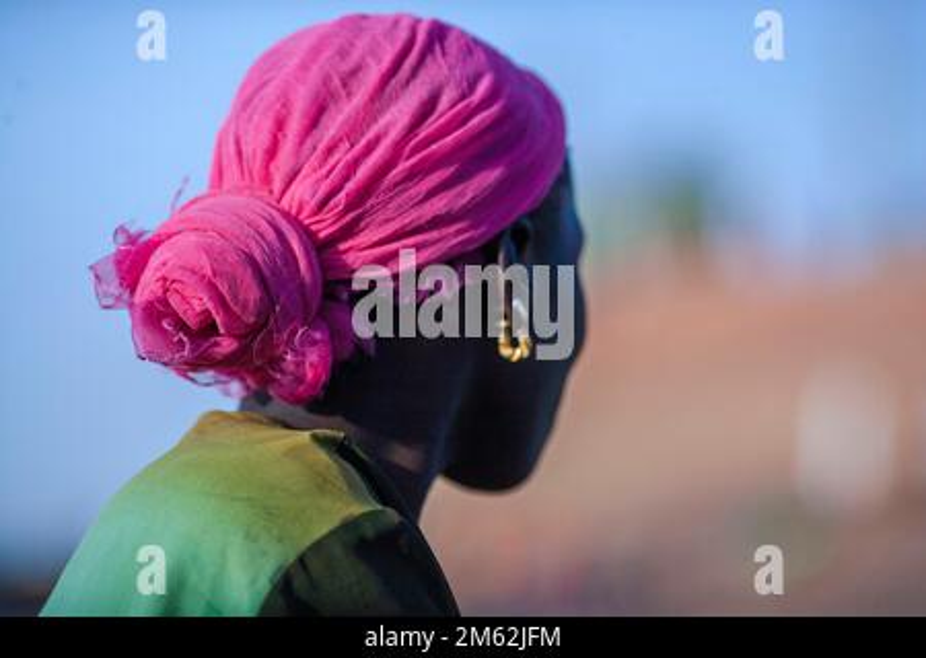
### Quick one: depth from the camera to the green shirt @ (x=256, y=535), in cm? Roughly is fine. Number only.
99

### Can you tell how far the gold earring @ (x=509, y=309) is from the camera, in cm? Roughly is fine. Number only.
116

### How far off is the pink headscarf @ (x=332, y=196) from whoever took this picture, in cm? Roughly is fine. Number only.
110

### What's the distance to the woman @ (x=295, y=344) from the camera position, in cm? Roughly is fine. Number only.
108

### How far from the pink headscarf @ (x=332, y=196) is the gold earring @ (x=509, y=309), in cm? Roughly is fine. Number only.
12

